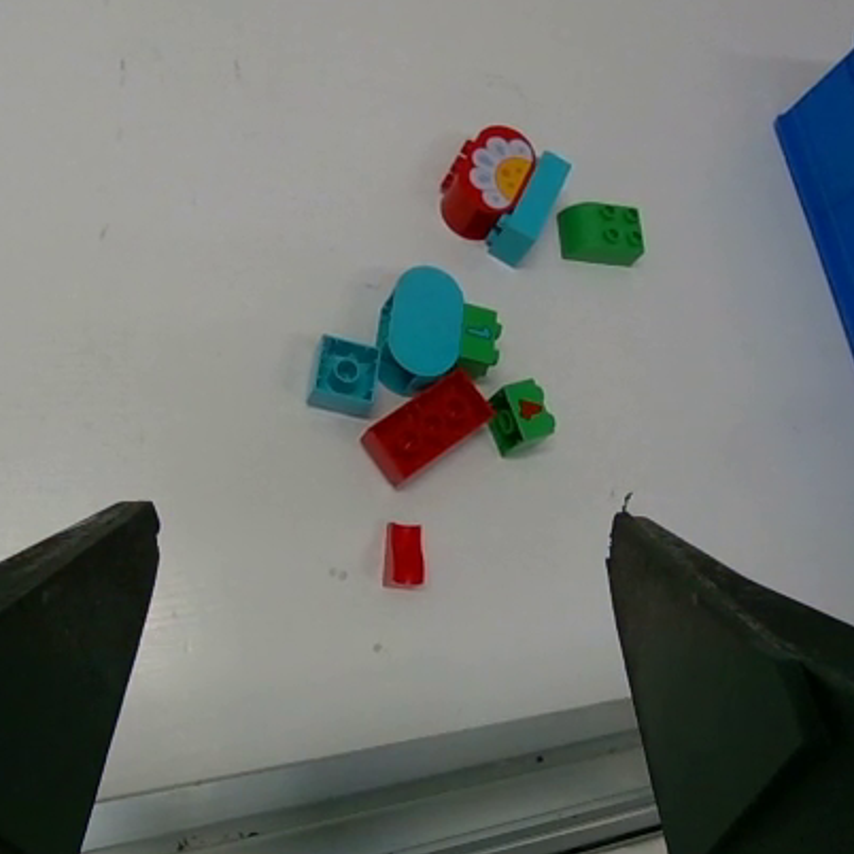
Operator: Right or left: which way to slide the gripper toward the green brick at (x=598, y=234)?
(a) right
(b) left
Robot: a
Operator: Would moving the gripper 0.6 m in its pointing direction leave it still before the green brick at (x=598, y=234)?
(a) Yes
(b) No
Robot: b
